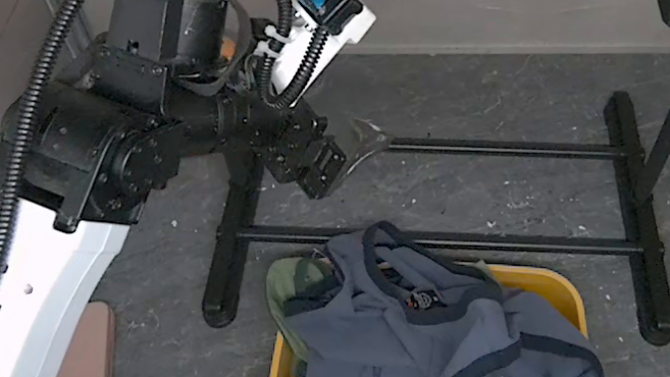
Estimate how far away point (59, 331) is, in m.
0.406
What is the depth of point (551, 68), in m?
1.216
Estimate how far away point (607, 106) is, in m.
1.155
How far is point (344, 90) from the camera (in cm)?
119.8
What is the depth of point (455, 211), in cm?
104.7
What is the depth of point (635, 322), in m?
0.936
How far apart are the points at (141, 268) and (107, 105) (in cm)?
64.2
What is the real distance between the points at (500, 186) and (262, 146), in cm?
58.7
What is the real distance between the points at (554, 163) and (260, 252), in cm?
43.9
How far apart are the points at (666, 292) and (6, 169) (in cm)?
79.0
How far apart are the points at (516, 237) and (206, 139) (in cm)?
62.5
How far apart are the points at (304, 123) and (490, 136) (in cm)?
63.8
